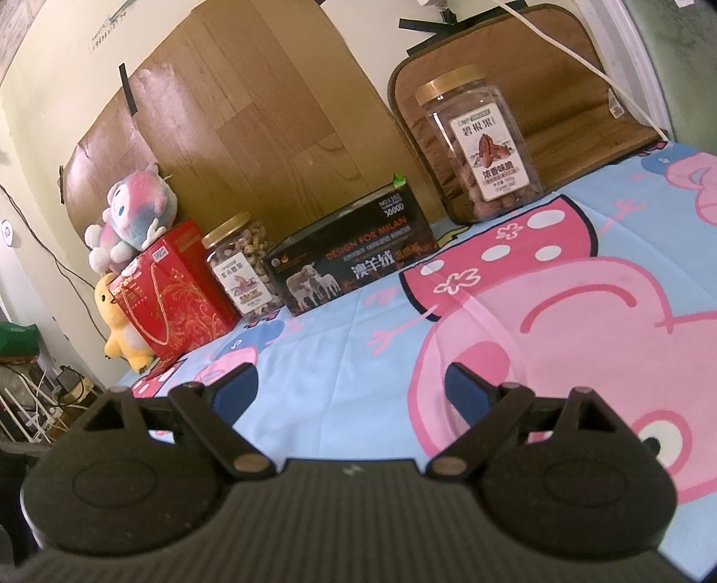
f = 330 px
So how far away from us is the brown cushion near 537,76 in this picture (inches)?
14.5 inches
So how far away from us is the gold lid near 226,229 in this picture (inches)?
18.1 inches
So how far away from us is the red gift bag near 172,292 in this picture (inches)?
19.5 inches
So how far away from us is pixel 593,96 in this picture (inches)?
14.2 inches
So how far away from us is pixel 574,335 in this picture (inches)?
6.0 inches
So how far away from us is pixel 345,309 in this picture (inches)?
13.8 inches
